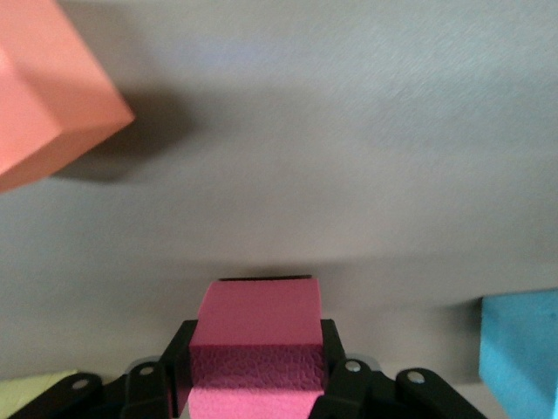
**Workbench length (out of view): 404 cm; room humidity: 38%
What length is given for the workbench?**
404 cm

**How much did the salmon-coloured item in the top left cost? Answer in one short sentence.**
I can't tell its price from the photo.

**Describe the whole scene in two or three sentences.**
A pink block sits between the black fingers of a gripper at the bottom of the view, over a plain grey surface. A salmon-coloured block is partly visible at the top left and a blue one at the right edge. A bit of something pale yellow-green shows in the bottom left corner.

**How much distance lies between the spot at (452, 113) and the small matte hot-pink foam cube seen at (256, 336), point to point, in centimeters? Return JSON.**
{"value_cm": 13.9}

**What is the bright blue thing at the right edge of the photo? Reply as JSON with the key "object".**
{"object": "block"}

